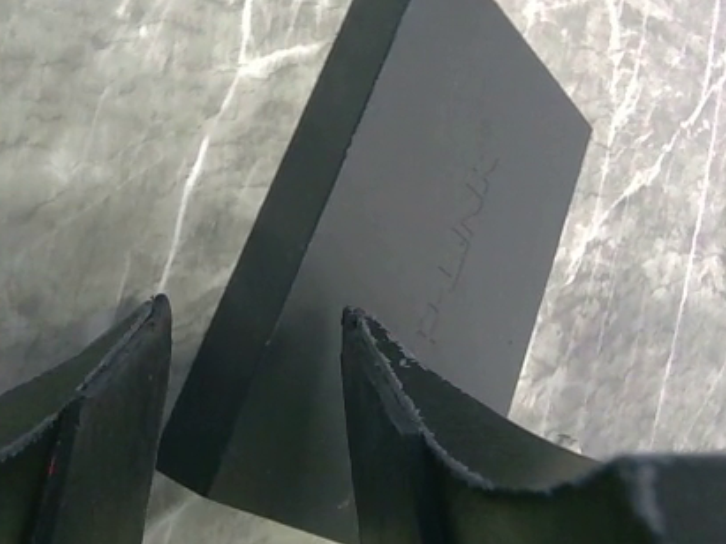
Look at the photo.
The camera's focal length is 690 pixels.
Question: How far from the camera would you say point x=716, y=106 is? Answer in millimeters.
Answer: roughly 405 millimeters

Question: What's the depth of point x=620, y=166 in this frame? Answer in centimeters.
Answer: roughly 32.6 centimeters

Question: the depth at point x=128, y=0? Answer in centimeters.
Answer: roughly 15.1 centimeters

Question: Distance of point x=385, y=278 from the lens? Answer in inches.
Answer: roughly 7.0 inches

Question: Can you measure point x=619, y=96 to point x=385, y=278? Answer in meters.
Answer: roughly 0.198 meters

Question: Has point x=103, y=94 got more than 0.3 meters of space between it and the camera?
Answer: no

